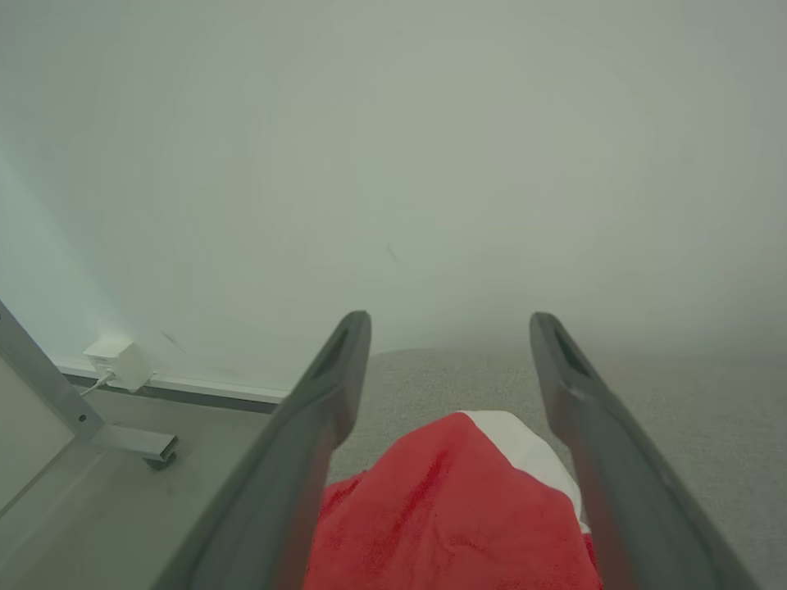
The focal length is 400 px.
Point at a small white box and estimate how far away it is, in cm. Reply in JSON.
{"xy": [117, 360], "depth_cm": 68.0}
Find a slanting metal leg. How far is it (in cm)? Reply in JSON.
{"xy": [25, 360], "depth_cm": 58.5}
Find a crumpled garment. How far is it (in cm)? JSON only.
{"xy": [452, 508], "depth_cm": 20.6}
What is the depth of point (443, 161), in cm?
41.1
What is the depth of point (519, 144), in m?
0.388
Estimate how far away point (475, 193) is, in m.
0.423
